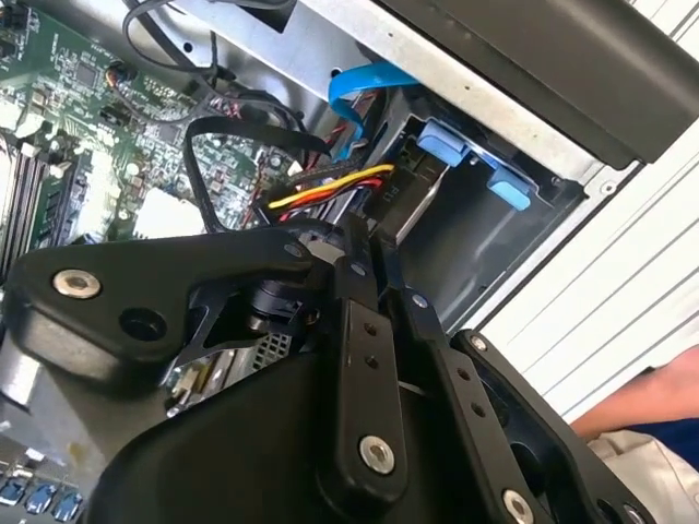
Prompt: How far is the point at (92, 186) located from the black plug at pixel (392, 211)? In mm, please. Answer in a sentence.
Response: Measured point to point, the point at (92, 186) and the black plug at pixel (392, 211) are 262 millimetres apart.

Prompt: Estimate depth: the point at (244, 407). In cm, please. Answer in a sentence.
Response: Relative to the camera, the point at (244, 407) sits at a depth of 7.2 centimetres.

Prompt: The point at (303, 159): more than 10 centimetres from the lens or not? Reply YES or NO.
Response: YES

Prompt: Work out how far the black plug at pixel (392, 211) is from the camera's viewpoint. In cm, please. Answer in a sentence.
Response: The range from the camera to the black plug at pixel (392, 211) is 16.7 centimetres.

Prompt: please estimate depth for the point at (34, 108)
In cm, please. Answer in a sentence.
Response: The range from the camera to the point at (34, 108) is 29.3 centimetres.

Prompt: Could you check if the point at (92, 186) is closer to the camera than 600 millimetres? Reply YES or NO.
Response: YES

